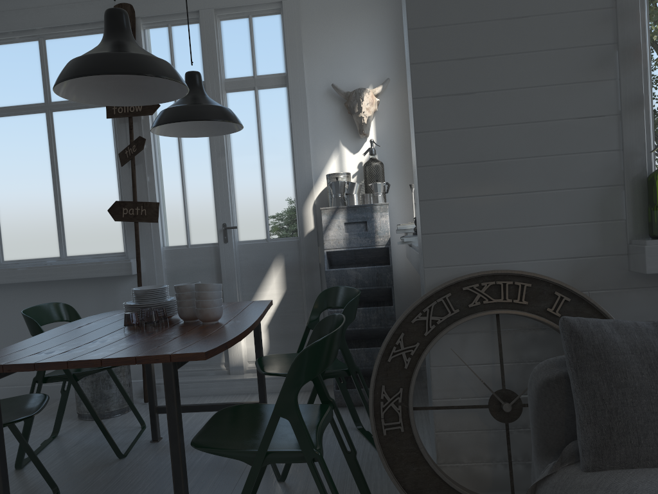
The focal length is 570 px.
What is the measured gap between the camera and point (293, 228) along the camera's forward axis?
5.00 m

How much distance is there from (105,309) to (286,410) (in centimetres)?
363

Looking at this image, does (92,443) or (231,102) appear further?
(231,102)

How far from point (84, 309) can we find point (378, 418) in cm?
364

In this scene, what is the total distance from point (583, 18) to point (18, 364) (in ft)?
8.89

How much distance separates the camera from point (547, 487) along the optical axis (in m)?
1.91

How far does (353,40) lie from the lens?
4.79m

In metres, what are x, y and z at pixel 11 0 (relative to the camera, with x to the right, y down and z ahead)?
(-2.81, -2.27, 5.04)

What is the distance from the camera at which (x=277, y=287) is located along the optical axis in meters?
5.02

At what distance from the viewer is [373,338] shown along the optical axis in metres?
4.48

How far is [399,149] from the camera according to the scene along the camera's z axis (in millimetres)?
4813

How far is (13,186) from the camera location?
5.21m

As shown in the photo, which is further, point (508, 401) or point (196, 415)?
point (196, 415)

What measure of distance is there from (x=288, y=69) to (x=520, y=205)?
2980 millimetres

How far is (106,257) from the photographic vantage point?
515 centimetres

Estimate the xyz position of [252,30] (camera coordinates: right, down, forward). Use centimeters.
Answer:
(-66, -195, 492)

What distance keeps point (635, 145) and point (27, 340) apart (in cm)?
298

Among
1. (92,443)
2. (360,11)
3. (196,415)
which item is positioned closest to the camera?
(92,443)

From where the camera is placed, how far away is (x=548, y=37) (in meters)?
2.41

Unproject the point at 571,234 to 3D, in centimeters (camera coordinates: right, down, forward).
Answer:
(105, -10, 245)

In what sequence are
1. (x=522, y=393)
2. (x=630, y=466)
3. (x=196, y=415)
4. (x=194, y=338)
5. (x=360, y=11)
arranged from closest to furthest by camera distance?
(x=630, y=466), (x=522, y=393), (x=194, y=338), (x=196, y=415), (x=360, y=11)

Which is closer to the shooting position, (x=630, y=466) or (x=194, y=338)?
(x=630, y=466)

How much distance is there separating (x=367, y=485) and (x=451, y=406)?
0.59 meters
